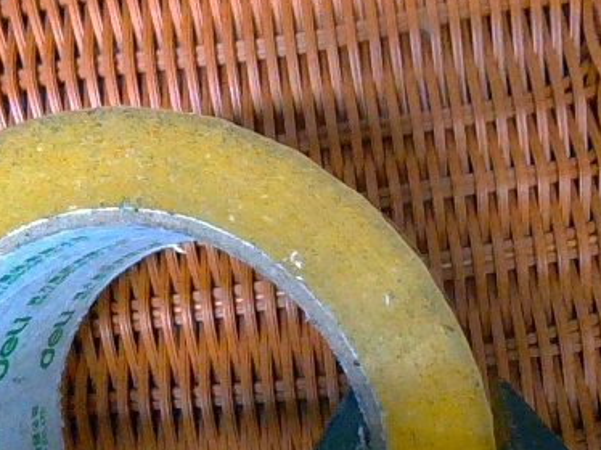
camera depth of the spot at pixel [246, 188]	9.1 cm.
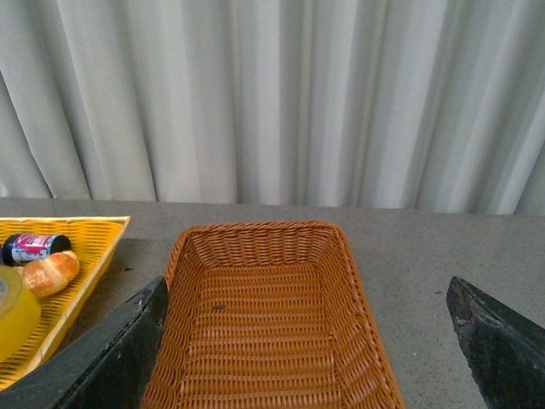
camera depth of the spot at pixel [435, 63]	56.0 cm.
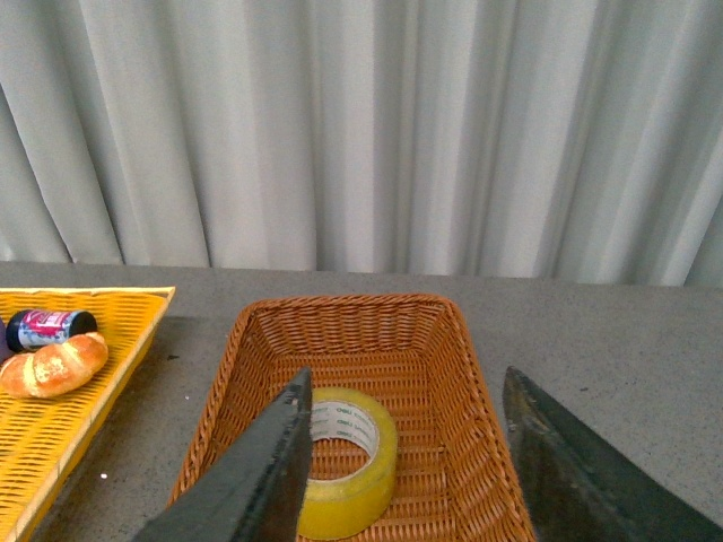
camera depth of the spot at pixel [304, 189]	65.0 cm.
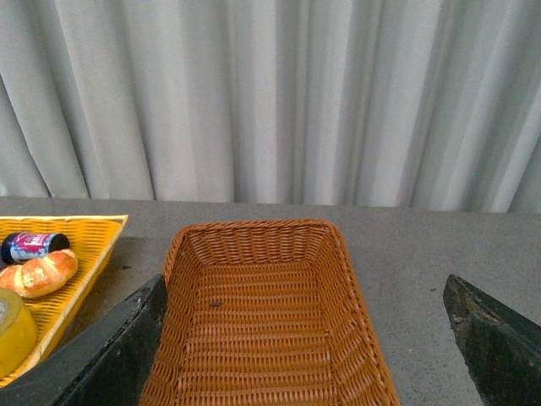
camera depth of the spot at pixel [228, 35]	57.3 cm.
